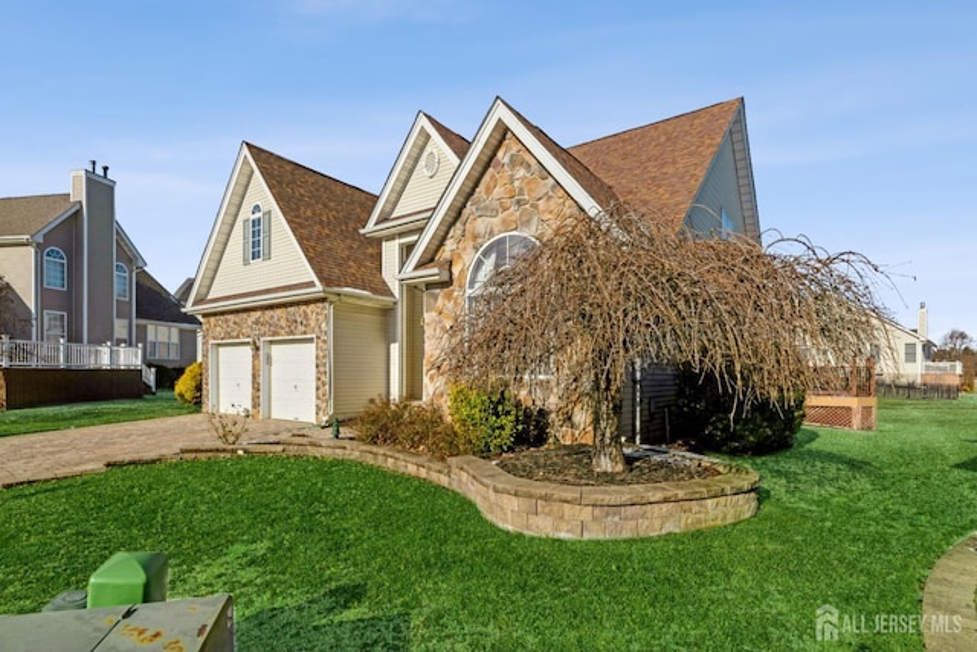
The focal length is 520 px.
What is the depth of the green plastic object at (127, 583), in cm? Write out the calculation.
Endpoints: (88, 581), (168, 575)
Real size: about 25.0 cm
Size in the image = sqrt((168 - 88)^2 + (581 - 575)^2) = 80 px
Depth = focal length * real size / size in the image = 520 * 25.0 / 80 = 162.5 cm
